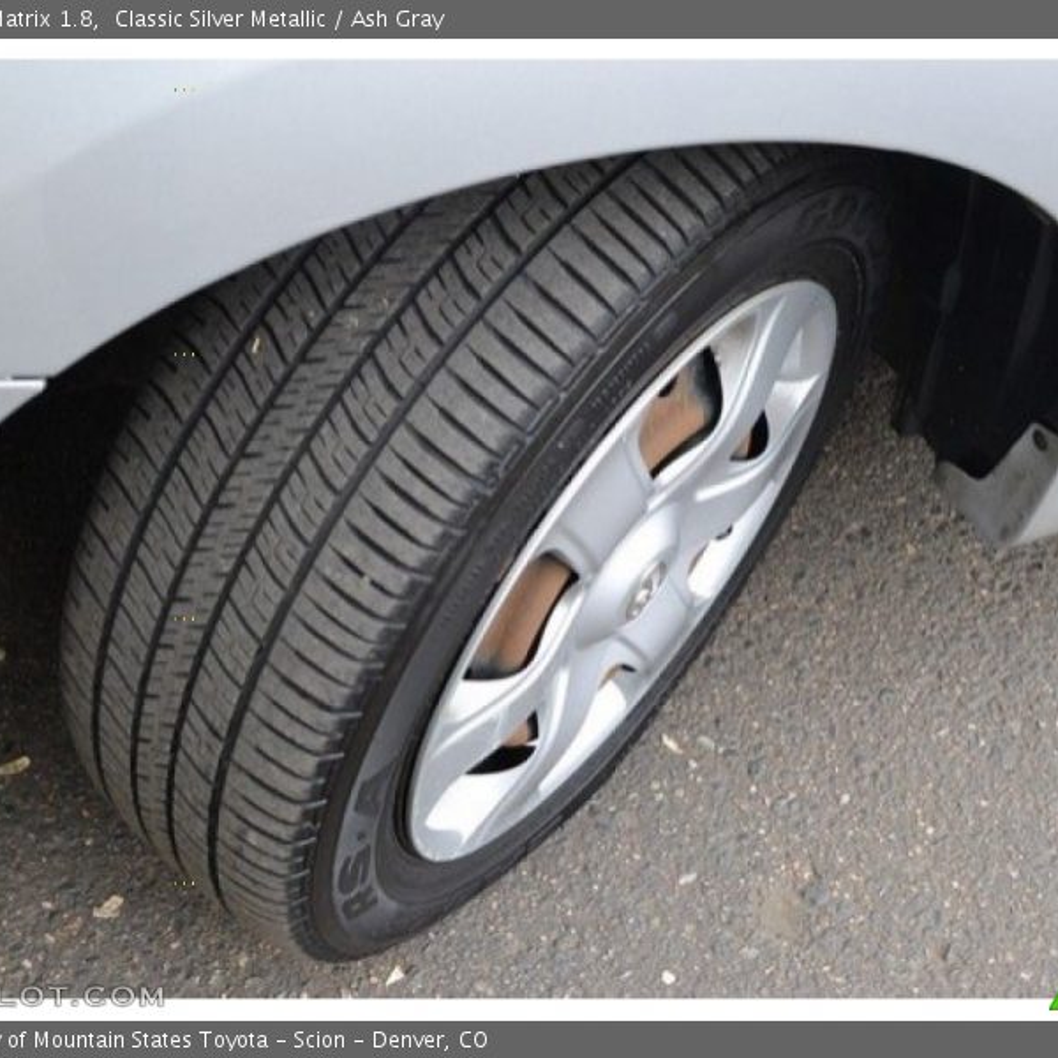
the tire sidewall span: 0.55 metres
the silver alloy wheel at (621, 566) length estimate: 0.44 metres
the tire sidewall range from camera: 1.51 metres
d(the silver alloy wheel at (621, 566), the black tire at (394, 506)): 0.25 metres
